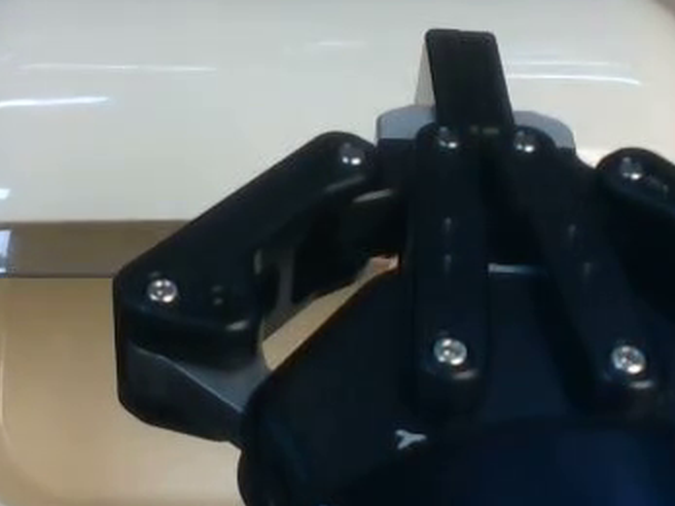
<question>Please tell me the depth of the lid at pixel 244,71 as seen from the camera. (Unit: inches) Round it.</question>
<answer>16</answer>
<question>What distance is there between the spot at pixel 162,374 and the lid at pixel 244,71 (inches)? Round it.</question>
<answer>11</answer>
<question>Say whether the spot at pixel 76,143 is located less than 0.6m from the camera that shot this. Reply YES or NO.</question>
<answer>YES.</answer>
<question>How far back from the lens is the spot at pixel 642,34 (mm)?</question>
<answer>449</answer>
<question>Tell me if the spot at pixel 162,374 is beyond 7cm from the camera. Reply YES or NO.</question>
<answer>YES.</answer>
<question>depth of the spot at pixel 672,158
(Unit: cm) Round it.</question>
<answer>43</answer>
